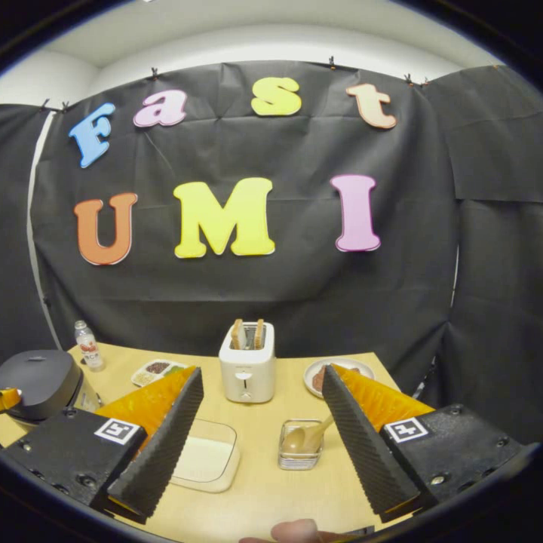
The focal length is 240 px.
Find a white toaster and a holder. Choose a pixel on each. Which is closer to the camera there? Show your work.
White toaster: pixel (246, 362), depth ≈ 49.3 cm
Holder: pixel (299, 456), depth ≈ 30.4 cm
Comparison: 30.4 < 49.3
Closer to the camera: holder
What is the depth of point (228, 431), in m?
0.419
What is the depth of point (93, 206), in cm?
76.9
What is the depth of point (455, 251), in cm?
75.8
